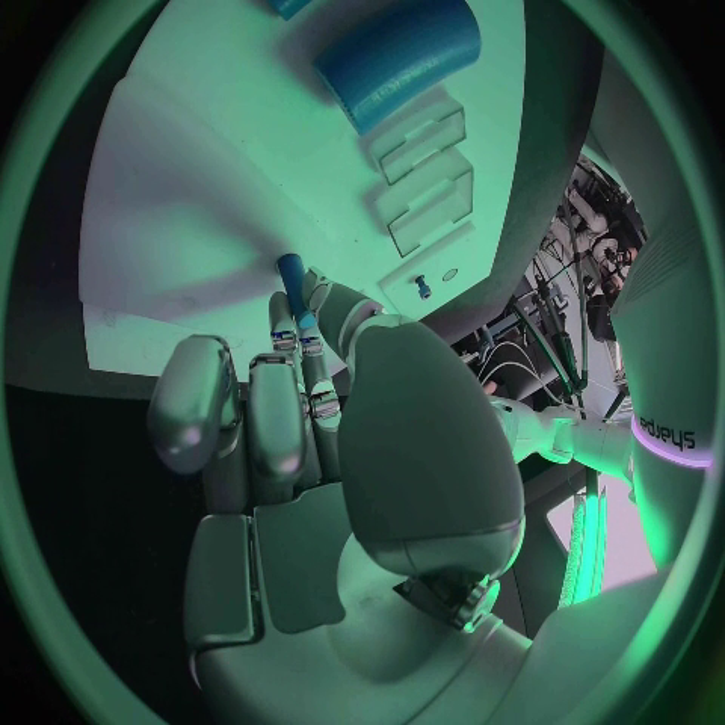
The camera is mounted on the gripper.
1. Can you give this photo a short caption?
Robot hand pinching a blue peg over a white table
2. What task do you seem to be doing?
Picking up or placing a small peg
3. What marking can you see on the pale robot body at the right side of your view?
It has dark lettering that looks like "sharpa", seen upside down.
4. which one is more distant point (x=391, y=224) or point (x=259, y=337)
point (x=259, y=337)
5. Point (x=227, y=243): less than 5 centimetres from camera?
no
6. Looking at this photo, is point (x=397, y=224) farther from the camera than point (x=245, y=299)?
no
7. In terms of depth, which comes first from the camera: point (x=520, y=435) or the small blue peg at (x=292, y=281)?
the small blue peg at (x=292, y=281)
